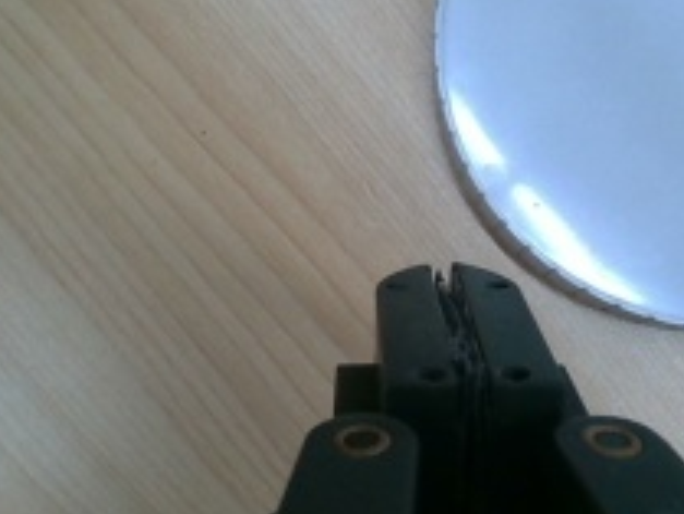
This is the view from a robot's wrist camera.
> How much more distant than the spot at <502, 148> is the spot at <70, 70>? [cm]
3.2 cm.
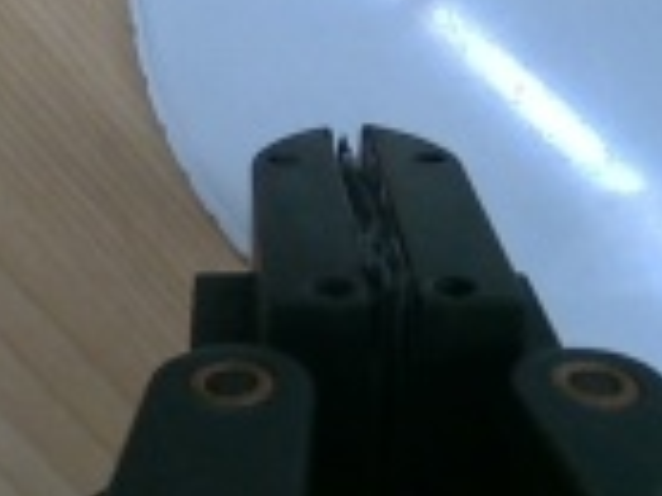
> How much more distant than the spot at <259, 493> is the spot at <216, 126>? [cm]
13.8 cm.
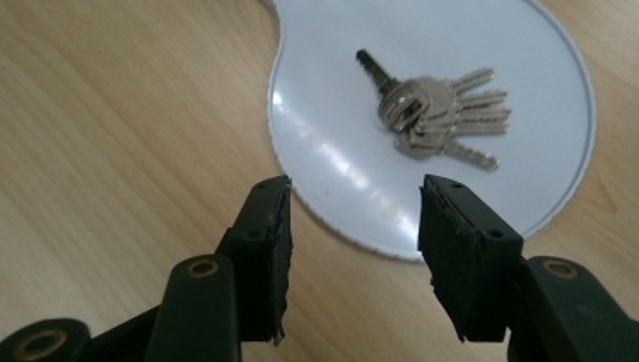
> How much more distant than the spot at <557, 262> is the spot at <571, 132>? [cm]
12.0 cm.
